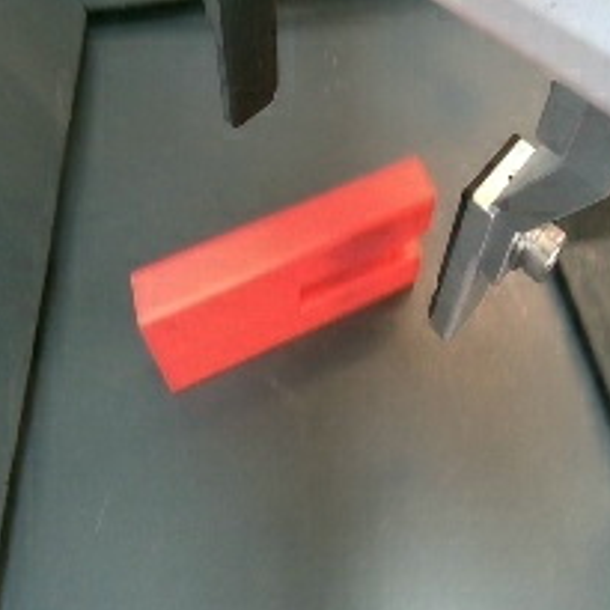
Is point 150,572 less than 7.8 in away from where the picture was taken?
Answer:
yes
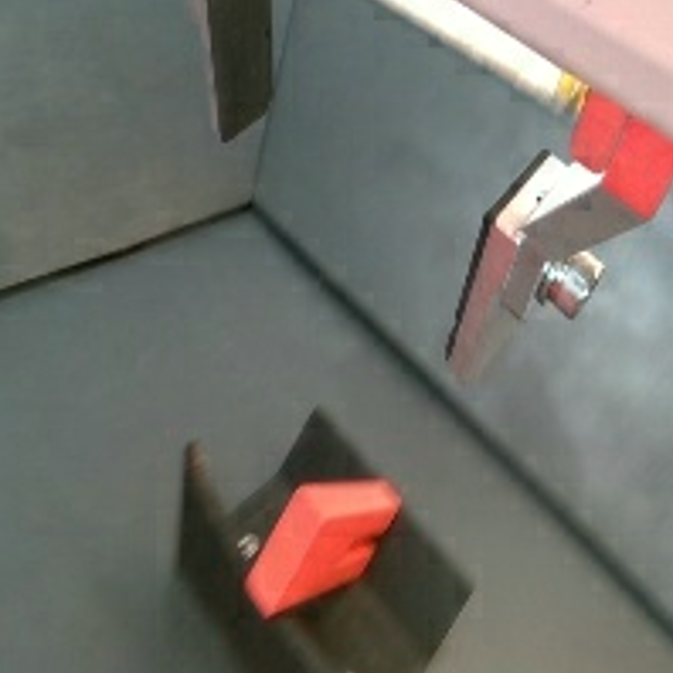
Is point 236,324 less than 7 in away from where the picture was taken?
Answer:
no
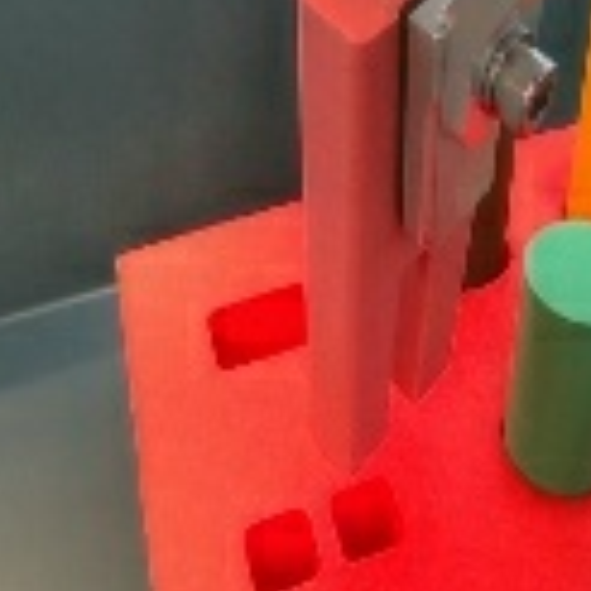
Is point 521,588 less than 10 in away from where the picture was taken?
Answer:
yes
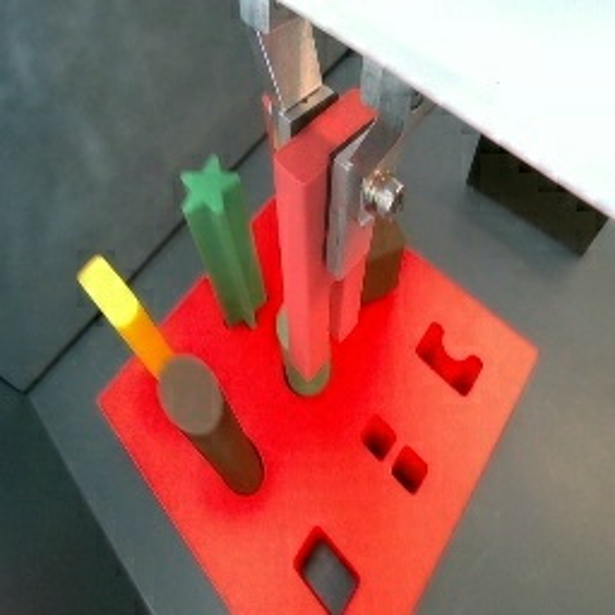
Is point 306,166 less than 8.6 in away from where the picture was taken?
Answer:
yes
